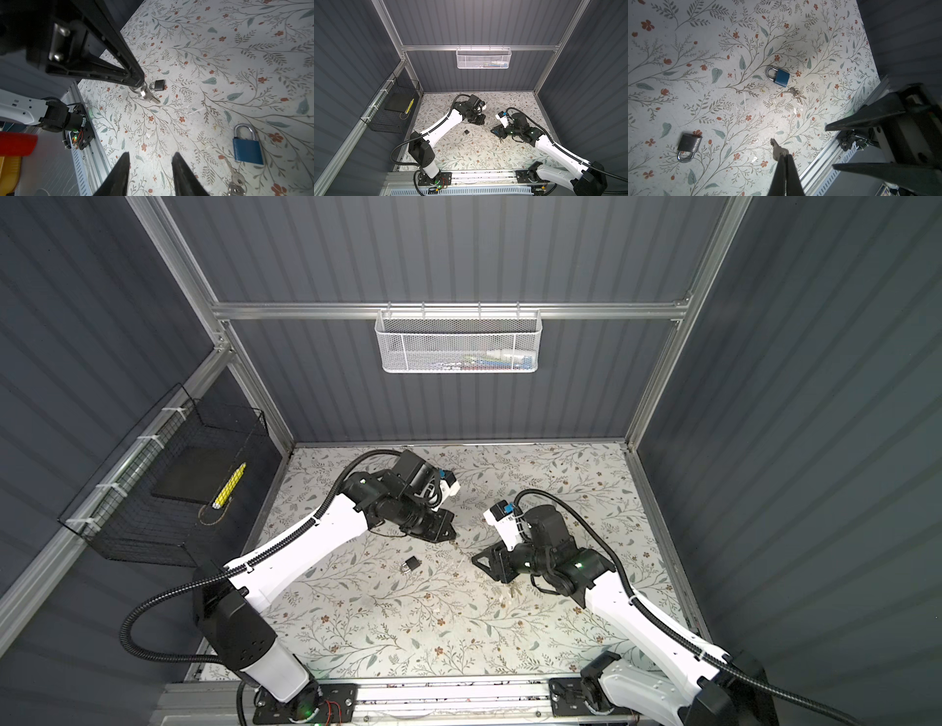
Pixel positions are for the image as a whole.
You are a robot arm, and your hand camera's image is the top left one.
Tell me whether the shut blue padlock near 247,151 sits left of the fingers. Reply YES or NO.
NO
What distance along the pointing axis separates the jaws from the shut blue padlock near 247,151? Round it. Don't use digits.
seven centimetres
